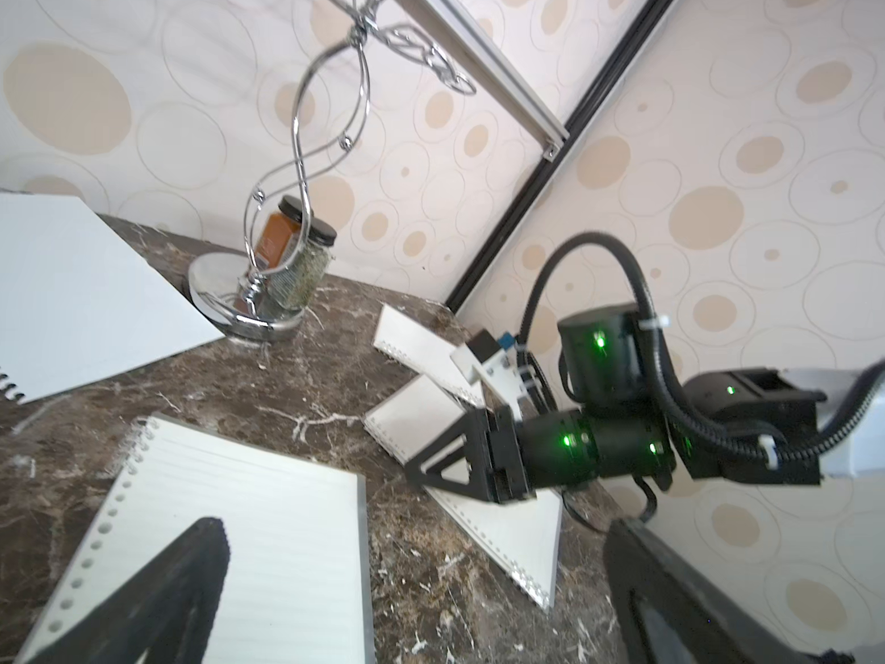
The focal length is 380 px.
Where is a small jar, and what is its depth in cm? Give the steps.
Pixel: (291, 288)
Edge pixels: (278, 304), (333, 228)
Span in the image = sqrt((333 - 278)^2 + (304 - 228)^2) = 94 px
True span ≈ 11.2 cm
Distance from the camera = focal length * true span / span in the image = 380 * 11.2 / 94 = 45.3 cm
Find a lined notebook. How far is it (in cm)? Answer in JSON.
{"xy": [295, 610], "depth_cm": 25.3}
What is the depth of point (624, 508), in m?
0.68
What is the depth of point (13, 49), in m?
0.38
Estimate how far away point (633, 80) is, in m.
0.75
